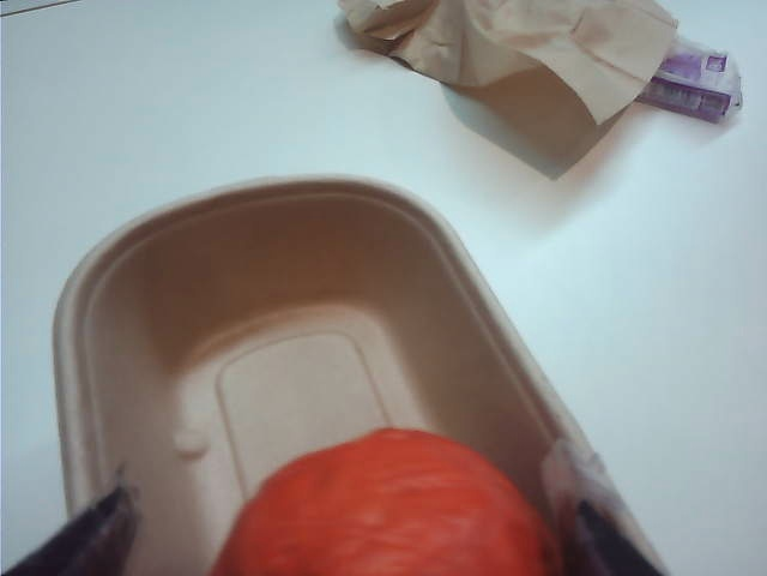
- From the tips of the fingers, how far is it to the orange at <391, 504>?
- 0.9cm.
